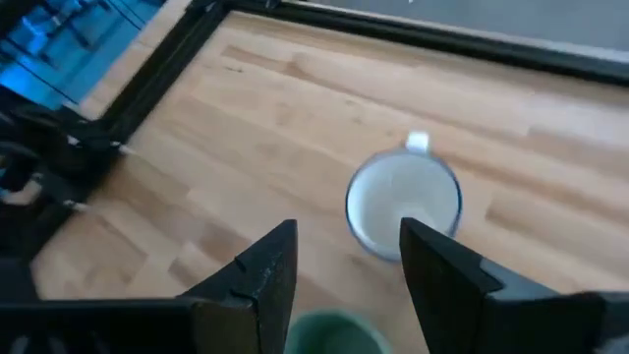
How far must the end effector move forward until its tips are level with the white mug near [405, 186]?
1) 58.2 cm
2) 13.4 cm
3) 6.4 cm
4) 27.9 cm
2

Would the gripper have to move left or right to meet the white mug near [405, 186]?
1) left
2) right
2

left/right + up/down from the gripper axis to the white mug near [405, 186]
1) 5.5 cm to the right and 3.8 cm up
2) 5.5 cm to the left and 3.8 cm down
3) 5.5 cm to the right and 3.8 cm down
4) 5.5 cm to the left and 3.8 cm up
3

